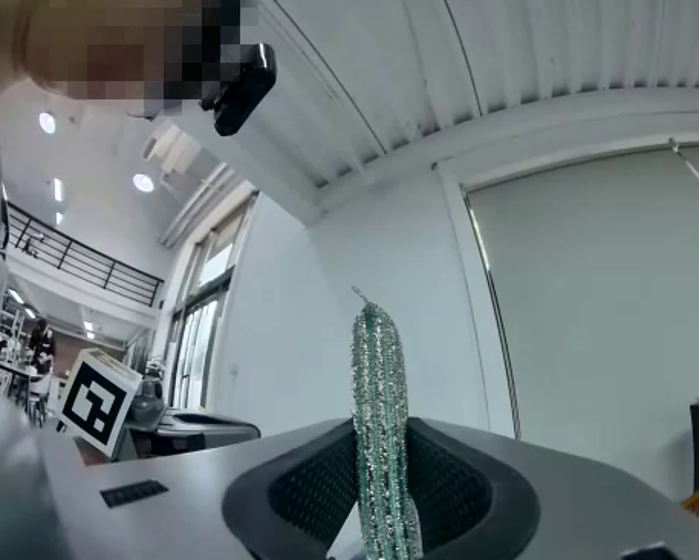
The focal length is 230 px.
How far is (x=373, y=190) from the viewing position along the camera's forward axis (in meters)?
1.754

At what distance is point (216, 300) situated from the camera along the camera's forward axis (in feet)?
11.310

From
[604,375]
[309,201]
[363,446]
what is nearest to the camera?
[363,446]

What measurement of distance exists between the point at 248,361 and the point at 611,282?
2.534 metres

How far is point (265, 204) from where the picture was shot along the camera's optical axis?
117.54 inches

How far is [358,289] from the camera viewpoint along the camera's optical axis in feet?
4.567

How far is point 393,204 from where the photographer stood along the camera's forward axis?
5.127ft

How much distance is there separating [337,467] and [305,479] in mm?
18

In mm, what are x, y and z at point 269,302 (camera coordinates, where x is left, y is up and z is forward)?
(683, -182, 1979)

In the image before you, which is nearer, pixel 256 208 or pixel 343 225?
pixel 343 225

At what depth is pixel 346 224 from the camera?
1.773m

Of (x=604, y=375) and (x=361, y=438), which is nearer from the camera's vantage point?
(x=361, y=438)

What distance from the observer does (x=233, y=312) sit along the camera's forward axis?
2.340 m

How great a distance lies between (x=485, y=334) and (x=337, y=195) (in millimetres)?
1516

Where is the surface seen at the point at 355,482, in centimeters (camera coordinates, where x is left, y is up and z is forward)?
(0.1, -8.9, 8.1)

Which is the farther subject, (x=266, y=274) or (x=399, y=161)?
(x=266, y=274)

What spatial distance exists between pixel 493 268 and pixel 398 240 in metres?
0.589

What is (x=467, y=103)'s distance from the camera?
1.253m

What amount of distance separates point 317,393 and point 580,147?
92.25 inches

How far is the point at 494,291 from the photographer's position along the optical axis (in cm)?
106.3

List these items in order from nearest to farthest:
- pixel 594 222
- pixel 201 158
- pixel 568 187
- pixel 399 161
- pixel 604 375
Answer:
pixel 604 375
pixel 594 222
pixel 568 187
pixel 399 161
pixel 201 158

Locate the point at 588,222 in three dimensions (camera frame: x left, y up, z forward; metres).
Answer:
(-1.305, 0.366, 0.872)

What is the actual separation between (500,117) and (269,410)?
2.622 metres
